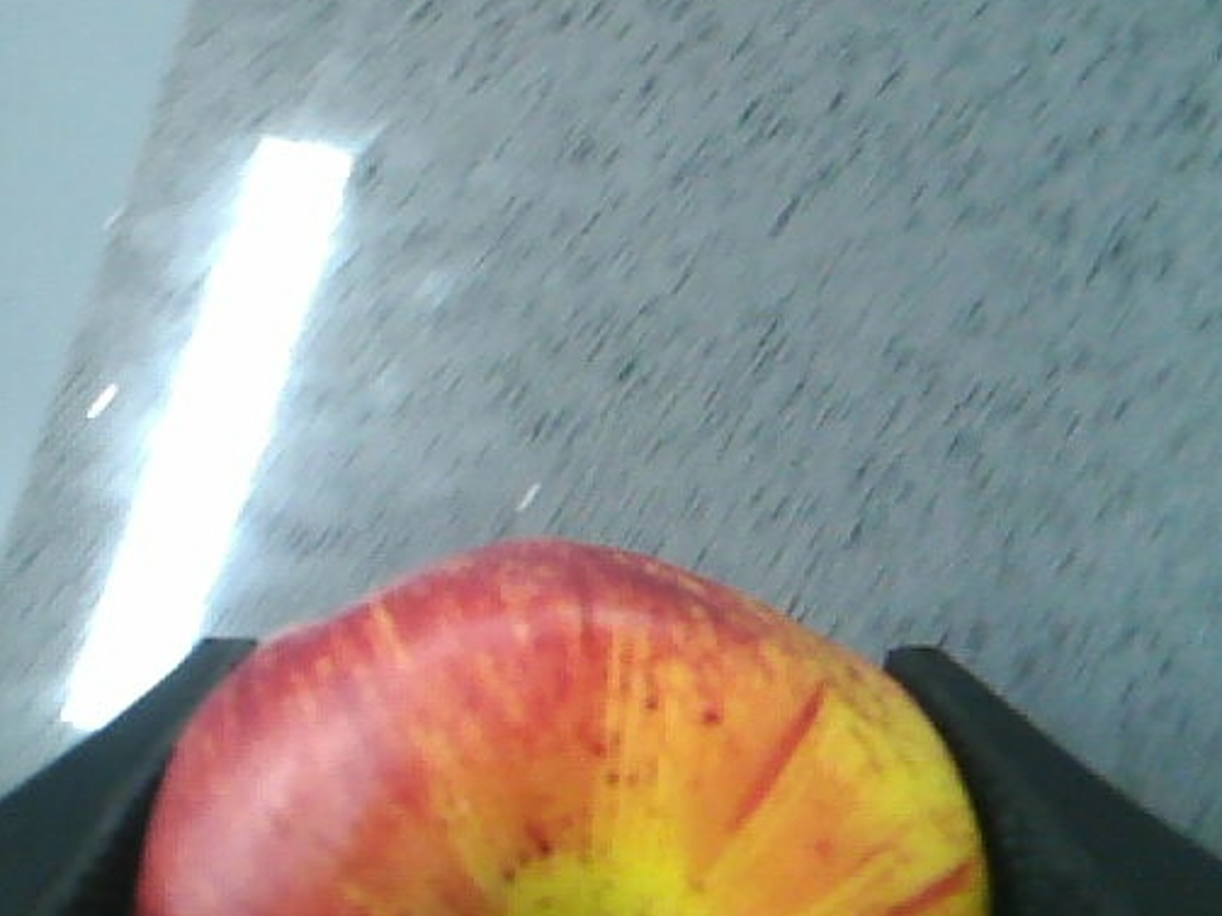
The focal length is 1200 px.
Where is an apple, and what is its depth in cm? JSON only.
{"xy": [562, 798], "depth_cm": 7.9}
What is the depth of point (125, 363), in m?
0.265
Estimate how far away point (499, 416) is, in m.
0.253
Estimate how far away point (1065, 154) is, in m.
0.249
